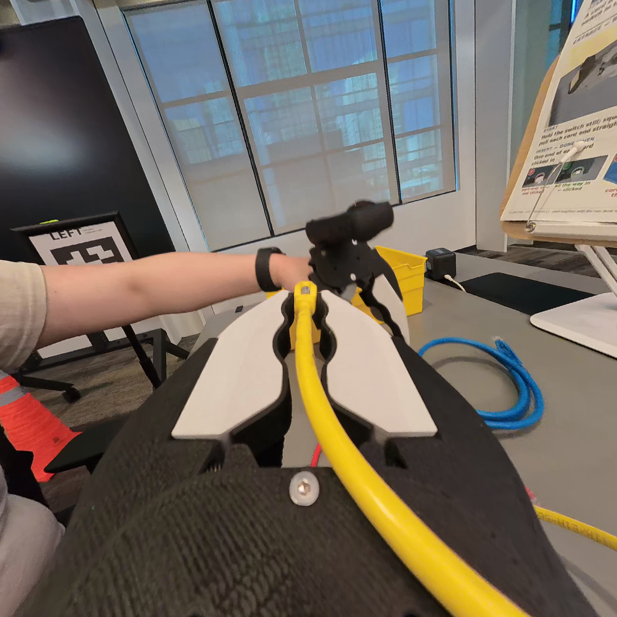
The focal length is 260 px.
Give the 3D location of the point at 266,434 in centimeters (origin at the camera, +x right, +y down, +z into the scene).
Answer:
(-1.2, 3.5, 7.1)

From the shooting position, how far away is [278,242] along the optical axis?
288.2cm

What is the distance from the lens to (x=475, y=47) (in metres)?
2.60

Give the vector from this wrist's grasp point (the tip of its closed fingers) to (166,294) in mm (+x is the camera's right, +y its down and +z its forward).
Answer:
(-209, -13, 239)

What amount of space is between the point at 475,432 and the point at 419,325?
1.330 feet

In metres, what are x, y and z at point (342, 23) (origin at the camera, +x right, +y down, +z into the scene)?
(0.322, -2.682, 2.437)

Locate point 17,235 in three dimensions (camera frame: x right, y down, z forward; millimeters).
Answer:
(-735, -186, 655)

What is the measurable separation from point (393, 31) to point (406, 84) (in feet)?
1.47

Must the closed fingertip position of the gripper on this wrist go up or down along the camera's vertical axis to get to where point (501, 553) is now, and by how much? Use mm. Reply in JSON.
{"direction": "down", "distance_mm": 47}

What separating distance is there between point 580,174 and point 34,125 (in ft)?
5.92

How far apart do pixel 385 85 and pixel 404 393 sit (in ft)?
11.68

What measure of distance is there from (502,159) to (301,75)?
2.19 metres

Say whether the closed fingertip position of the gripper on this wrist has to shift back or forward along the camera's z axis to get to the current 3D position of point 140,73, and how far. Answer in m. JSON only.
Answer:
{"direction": "forward", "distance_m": 2.087}

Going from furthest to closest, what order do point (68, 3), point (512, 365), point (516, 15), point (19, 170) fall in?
1. point (516, 15)
2. point (68, 3)
3. point (19, 170)
4. point (512, 365)

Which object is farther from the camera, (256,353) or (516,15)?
(516,15)

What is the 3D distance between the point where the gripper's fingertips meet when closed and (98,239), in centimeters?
91.3

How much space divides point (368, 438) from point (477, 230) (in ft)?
12.79

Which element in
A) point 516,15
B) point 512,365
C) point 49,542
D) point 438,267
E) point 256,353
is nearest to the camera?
point 256,353

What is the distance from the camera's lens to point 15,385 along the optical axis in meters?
1.29

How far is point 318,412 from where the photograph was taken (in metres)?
0.07

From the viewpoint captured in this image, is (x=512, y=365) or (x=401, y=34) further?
(x=401, y=34)

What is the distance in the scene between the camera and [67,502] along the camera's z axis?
1175mm

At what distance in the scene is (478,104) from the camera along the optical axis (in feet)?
8.98

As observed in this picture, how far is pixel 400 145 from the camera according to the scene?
112.96 inches

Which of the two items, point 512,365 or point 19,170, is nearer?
point 512,365

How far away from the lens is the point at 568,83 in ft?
0.99

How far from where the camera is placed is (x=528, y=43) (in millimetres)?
2432
